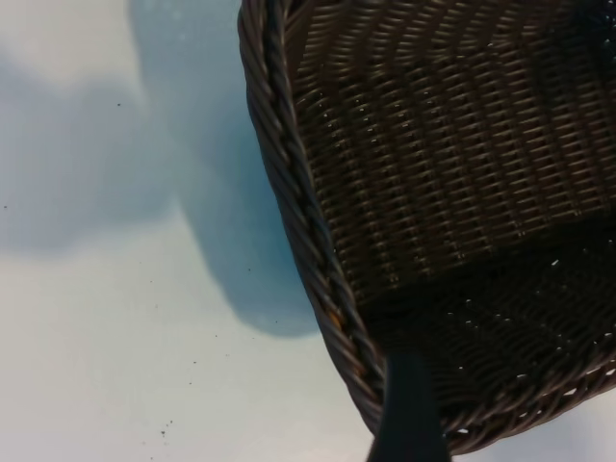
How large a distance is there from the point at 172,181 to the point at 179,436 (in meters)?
0.14

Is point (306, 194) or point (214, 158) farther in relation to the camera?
point (214, 158)

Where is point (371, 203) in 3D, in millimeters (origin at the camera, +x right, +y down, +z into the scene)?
(34, -9, 300)

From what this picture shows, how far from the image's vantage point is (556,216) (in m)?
0.33

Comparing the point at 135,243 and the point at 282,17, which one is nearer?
the point at 282,17

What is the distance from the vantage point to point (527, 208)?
328 mm

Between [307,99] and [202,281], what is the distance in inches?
4.80

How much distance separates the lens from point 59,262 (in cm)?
26.3

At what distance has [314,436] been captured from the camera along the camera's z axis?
0.29m

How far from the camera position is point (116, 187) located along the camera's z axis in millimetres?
277

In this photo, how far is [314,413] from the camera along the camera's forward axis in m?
0.29

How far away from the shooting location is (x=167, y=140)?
0.29 meters

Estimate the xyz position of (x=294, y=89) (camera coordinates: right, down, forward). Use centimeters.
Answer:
(-1.2, -7.6, 29.1)

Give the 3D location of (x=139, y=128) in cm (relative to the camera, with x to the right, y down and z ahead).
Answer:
(-9.9, -5.1, 28.4)

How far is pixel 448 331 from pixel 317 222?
119mm

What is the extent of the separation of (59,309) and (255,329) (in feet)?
0.34

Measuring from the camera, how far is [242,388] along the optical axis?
28.4cm

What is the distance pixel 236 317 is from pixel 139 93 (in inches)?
5.48

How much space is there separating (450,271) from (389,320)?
0.05m

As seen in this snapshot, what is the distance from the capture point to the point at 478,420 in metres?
0.21

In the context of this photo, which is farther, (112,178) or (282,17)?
(112,178)
